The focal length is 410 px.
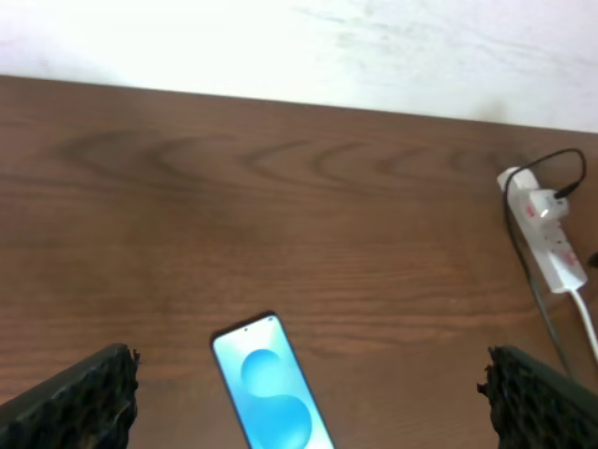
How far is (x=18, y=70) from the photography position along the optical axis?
45.7 cm

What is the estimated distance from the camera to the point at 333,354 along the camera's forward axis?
43.9cm

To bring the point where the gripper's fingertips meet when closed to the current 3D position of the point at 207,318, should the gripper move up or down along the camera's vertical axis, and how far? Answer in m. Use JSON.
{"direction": "down", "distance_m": 0.062}

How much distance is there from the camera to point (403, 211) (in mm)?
563

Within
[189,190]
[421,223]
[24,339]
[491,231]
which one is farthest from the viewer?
[491,231]

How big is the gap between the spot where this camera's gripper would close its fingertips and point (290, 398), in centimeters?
33.1

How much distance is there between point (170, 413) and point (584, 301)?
60.9 cm

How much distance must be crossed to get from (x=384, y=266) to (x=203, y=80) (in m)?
0.330

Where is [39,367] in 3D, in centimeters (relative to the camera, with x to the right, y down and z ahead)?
(-22.2, 12.2, 34.9)

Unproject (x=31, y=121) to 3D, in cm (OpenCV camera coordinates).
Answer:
(-29.0, -11.1, 44.4)

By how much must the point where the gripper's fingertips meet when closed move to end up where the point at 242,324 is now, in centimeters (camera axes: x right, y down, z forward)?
(-6.0, 7.0, 32.6)

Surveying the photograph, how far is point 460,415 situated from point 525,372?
0.443 metres

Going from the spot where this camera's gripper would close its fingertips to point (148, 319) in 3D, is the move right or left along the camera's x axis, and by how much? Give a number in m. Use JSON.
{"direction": "left", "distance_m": 0.147}

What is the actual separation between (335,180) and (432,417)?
309 millimetres

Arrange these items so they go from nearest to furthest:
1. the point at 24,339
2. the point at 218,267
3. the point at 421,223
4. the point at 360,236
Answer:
1. the point at 24,339
2. the point at 218,267
3. the point at 360,236
4. the point at 421,223

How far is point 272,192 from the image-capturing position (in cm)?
50.5

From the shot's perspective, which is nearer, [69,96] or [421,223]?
[69,96]

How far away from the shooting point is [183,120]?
0.509 metres

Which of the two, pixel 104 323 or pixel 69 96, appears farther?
pixel 69 96

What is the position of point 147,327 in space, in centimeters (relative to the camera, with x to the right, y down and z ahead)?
(-14.5, 9.8, 39.1)

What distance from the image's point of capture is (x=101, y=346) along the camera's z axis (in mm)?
371

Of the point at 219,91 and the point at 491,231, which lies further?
the point at 491,231

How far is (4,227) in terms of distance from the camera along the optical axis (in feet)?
1.277

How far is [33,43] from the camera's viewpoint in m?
0.433

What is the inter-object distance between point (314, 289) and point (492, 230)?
1.041ft

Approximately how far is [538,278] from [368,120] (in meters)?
0.351

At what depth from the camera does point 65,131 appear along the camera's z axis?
1.482 feet
